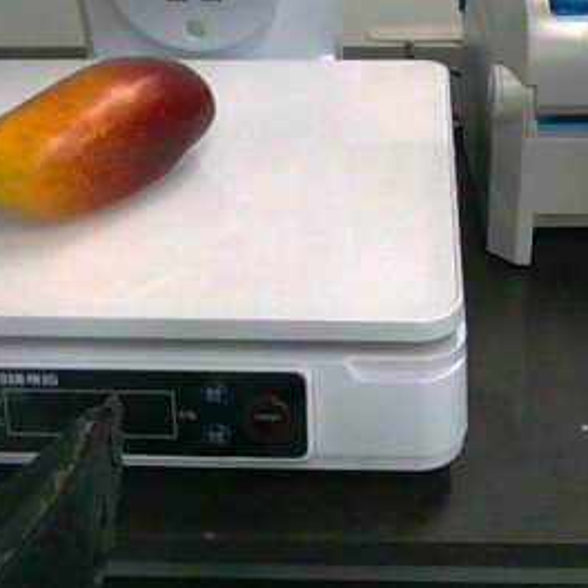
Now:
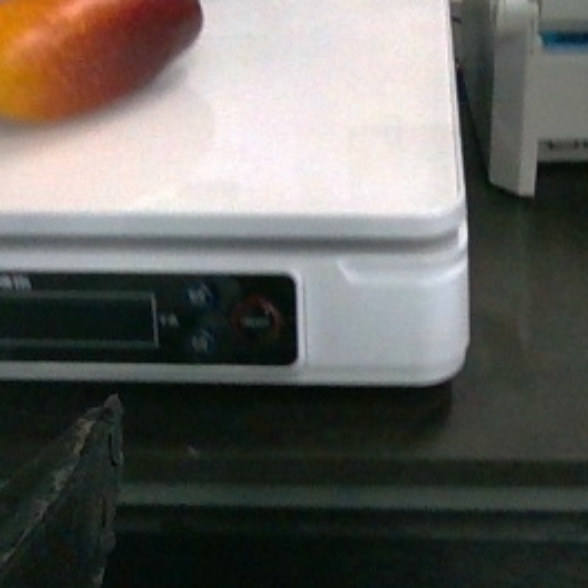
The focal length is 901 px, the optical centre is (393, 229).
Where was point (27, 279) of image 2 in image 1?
[55, 376]
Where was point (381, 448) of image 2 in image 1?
[385, 531]
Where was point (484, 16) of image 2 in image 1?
[482, 86]
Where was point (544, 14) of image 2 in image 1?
[539, 99]
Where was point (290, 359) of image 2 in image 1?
[300, 452]
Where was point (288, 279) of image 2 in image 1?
[299, 377]
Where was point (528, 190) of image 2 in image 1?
[525, 261]
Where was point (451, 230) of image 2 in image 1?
[450, 332]
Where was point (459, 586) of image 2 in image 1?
out of view
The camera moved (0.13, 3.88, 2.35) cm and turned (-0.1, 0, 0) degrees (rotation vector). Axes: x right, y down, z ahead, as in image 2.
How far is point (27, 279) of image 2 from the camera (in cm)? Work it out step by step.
Same point in image 1: (55, 376)
Lens distortion: small
With the camera's turn undone = (55, 376) rotated by (0.1, 0, 0) degrees = (55, 374)
Disparity in y = 374 − 279 = 95 px
Pixels from centre = 374 − 229 = 145 px
Depth = (focal length × move down − pixels from centre × move ahead) / disparity = (901 × 3.88 − 145 × 2.35) / 95 = (3495.88 − 340.75) / 95 = 3155.13 / 95 = 33.2 cm
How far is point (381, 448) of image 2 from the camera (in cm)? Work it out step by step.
Same point in image 1: (385, 531)
Lens distortion: small
With the camera's turn undone = (385, 531) rotated by (0.1, 0, 0) degrees = (385, 529)
Disparity in y = 529 − 448 = 81 px
Pixels from centre = 529 − 229 = 300 px
Depth = (focal length × move down − pixels from centre × move ahead) / disparity = (901 × 3.88 − 300 × 2.35) / 81 = (3495.88 − 705) / 81 = 2790.88 / 81 = 34.5 cm
